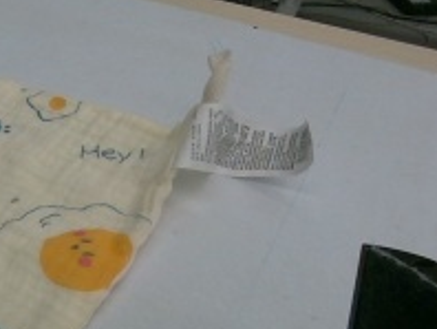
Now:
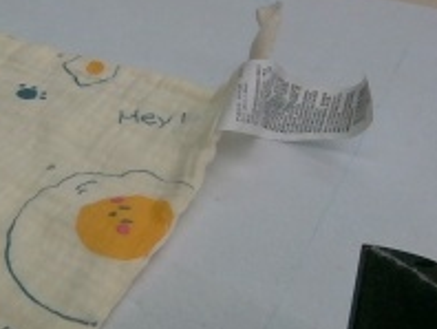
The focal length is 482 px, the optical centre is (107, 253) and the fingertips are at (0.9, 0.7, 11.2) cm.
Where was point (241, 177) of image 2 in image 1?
[196, 212]
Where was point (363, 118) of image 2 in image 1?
[305, 157]
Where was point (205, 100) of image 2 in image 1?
[162, 137]
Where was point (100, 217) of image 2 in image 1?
[63, 250]
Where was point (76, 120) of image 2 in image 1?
[39, 154]
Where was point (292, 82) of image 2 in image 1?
[241, 123]
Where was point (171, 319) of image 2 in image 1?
out of view
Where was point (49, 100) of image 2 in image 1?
[13, 134]
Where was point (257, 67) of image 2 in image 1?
[209, 110]
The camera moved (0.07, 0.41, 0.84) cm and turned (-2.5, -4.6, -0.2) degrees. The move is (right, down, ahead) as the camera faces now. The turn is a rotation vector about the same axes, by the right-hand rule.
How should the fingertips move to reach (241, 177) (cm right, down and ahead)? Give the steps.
Same point in image 1: (196, 212)
Lens distortion: small
With the camera's turn undone = (196, 212) rotated by (2.5, 4.6, 0.2) degrees = (237, 190)
Parallax in y = 190 − 177 = 13 px
Pixels from centre = 190 − 253 = -63 px
Depth = (focal length × move down − pixels from centre × move ahead) ÷ parallax = (482 × 0.41 − (-63) × 0.84) ÷ 13 = (197.62 − (-52.92)) ÷ 13 = 250.54 ÷ 13 = 19.3 cm
Right of the camera = (x − centre x) × depth ÷ focal length = (241 − 107) × 19.3 ÷ 482 = 5.4 cm
Down from the camera = (y − centre y) × depth ÷ focal length = (177 − 253) × 19.3 ÷ 482 = -3.0 cm
From the fingertips = (right, down, depth) − fingertips = (5.4, -3.0, 19.3) − (0.9, 0.7, 11.2) = (4.5, -3.7, 8.1) cm
Would the fingertips close on that exact spot? no
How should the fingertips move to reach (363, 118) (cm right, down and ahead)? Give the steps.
Same point in image 1: (305, 157)
Lens distortion: small
With the camera's turn undone = (305, 157) rotated by (2.5, 4.6, 0.2) degrees = (355, 132)
Parallax in y = 132 − 118 = 14 px
Pixels from centre = 132 − 253 = -121 px
Depth = (focal length × move down − pixels from centre × move ahead) ÷ parallax = (482 × 0.41 − (-121) × 0.84) ÷ 14 = (197.62 − (-101.64)) ÷ 14 = 299.26 ÷ 14 = 21.4 cm
Right of the camera = (x − centre x) × depth ÷ focal length = (363 − 107) × 21.4 ÷ 482 = 11.4 cm
Down from the camera = (y − centre y) × depth ÷ focal length = (118 − 253) × 21.4 ÷ 482 = -6.0 cm
From the fingertips = (right, down, depth) − fingertips = (11.4, -6.0, 21.4) − (0.9, 0.7, 11.2) = (10.5, -6.7, 10.2) cm
Would the fingertips close on that exact spot? no
